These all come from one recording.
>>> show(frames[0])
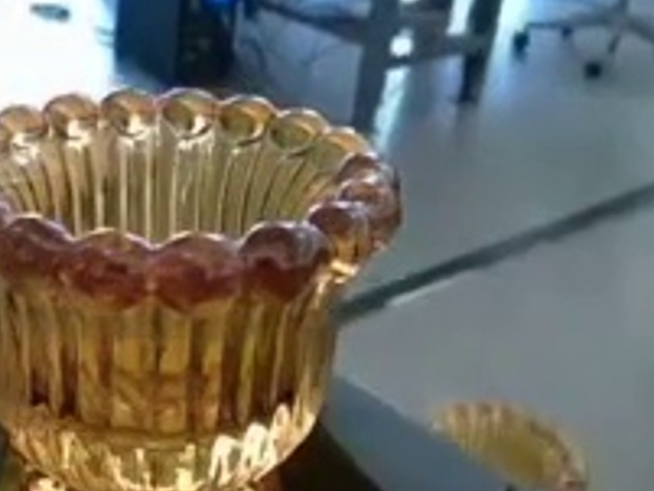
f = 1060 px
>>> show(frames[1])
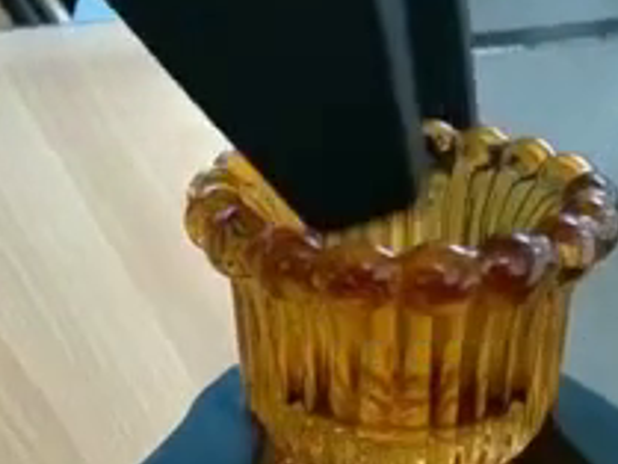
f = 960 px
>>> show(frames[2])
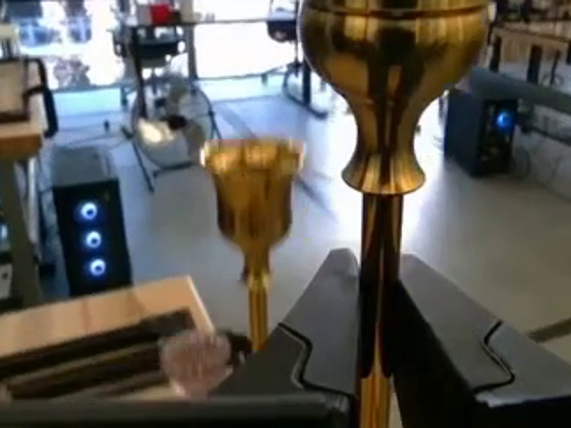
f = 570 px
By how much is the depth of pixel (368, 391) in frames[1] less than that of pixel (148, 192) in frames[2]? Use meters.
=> 3.24m
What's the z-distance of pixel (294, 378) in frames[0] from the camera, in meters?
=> Approx. 0.08m
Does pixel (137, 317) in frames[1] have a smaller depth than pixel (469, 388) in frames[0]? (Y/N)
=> Y
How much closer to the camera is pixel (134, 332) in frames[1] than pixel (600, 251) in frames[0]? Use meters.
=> 2.63m
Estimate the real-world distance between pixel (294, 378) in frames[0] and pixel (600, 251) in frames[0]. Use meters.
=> Approx. 2.97m
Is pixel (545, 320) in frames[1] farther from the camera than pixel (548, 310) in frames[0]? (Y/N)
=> N
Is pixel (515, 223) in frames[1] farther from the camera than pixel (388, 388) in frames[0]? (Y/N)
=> N
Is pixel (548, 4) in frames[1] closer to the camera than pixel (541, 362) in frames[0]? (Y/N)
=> N
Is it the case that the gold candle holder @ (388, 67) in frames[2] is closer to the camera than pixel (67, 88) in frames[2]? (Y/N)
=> Y
